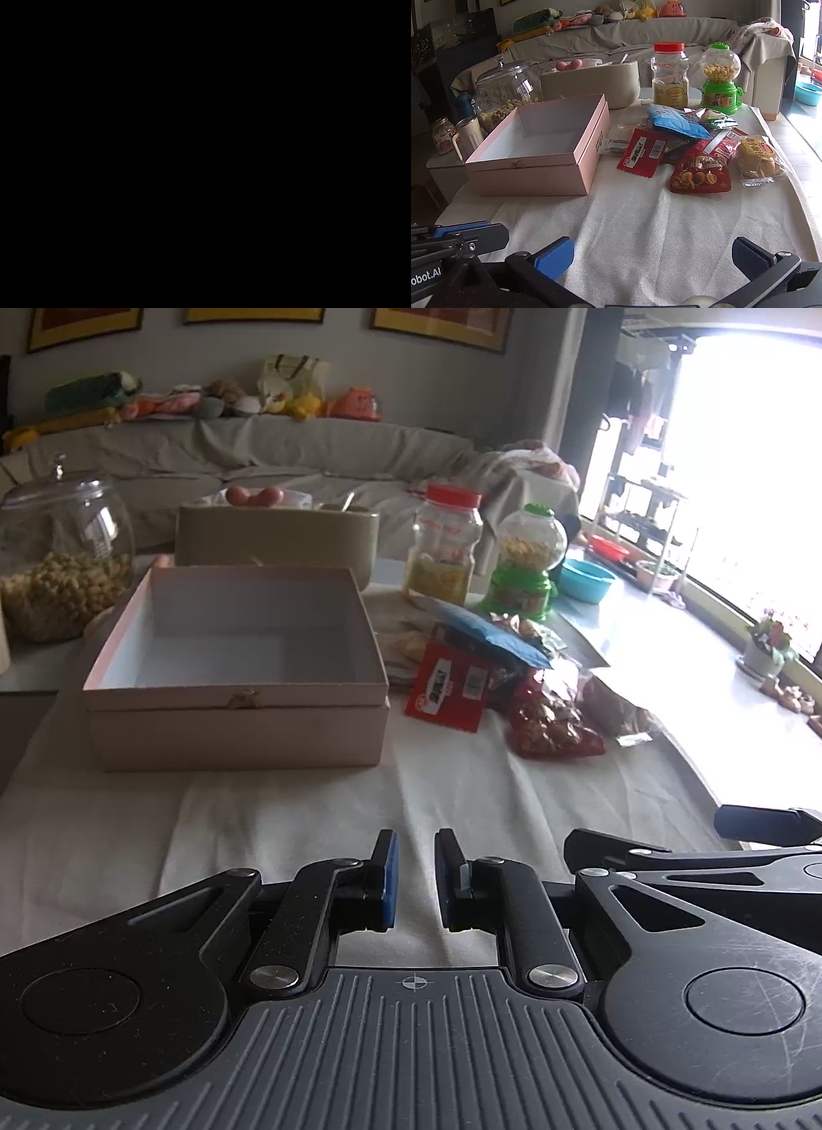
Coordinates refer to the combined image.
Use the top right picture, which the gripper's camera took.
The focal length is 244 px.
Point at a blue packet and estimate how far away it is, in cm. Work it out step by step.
Pixel: (676, 122)
Edges: (646, 111), (709, 133)
Span in the image = √((709 - 646)² + (133 - 111)²) = 67 px
Physical span ≈ 10.2 cm
Distance = focal length × physical span / span in the image = 244 × 10.2 / 67 = 37.1 cm
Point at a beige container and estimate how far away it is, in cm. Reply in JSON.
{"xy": [597, 84], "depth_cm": 49.0}
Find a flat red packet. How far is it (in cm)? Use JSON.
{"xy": [642, 153], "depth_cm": 36.0}
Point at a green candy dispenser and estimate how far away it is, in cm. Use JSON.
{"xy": [720, 79], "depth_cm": 45.3}
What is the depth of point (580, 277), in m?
0.22
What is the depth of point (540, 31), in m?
1.81
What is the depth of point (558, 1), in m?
1.78
